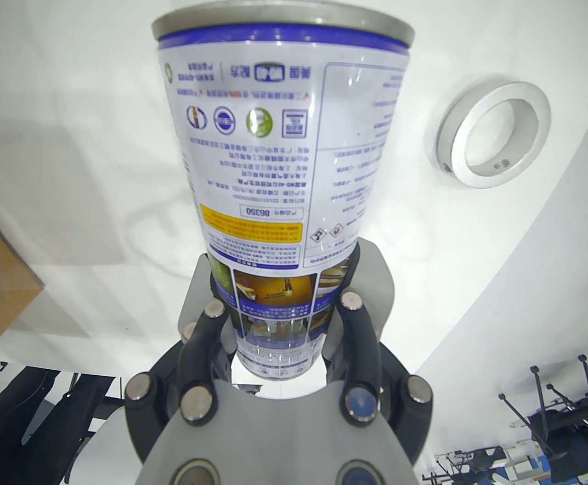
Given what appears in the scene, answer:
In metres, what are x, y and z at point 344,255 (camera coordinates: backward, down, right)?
(-0.082, 0.004, 0.020)

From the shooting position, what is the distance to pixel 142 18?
0.296 feet

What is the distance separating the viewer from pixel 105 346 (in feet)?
0.896

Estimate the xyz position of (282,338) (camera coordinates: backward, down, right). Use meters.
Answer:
(-0.097, 0.040, -0.003)

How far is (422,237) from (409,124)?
3.09 inches

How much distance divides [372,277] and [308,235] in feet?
0.138

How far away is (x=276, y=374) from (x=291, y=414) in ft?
0.224

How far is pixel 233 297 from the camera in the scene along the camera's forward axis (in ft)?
0.282

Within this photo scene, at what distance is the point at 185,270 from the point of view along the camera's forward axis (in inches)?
7.43

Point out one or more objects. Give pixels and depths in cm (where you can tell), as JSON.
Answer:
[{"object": "metal ring", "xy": [494, 132]}, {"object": "spray can", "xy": [280, 138], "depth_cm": 4.6}]

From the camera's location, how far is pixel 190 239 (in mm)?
169

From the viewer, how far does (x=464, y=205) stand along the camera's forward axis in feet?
0.453

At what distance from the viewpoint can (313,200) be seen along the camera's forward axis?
0.059 meters

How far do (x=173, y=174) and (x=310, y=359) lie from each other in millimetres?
134

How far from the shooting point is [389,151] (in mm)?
121

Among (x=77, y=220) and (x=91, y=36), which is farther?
(x=77, y=220)

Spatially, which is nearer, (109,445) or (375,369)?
(375,369)

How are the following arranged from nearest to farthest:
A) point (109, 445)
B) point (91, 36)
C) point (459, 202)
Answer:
point (91, 36) → point (459, 202) → point (109, 445)
